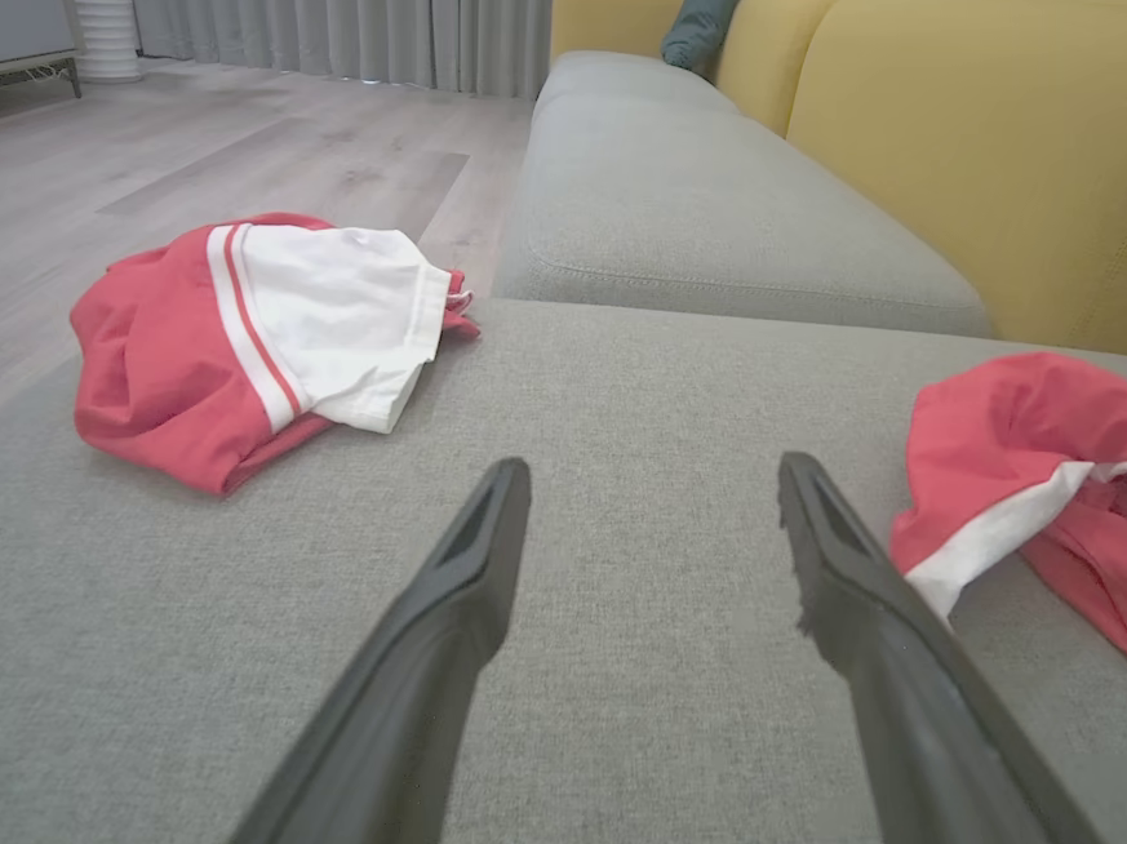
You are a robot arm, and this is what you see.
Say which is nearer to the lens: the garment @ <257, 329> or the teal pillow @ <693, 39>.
the garment
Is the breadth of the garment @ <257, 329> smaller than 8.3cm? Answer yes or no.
no
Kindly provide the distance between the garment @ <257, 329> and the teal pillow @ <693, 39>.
229.7cm
